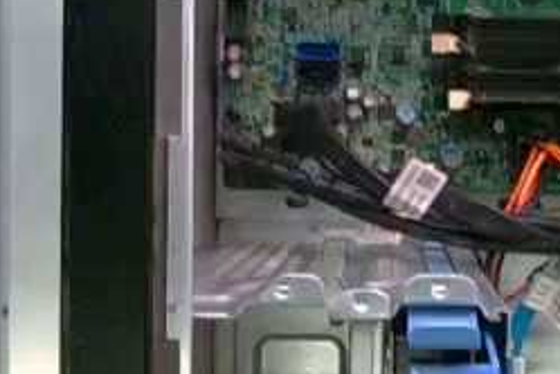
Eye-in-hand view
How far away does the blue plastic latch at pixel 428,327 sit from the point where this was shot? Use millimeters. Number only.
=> 203
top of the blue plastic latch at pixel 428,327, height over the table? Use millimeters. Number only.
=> 162
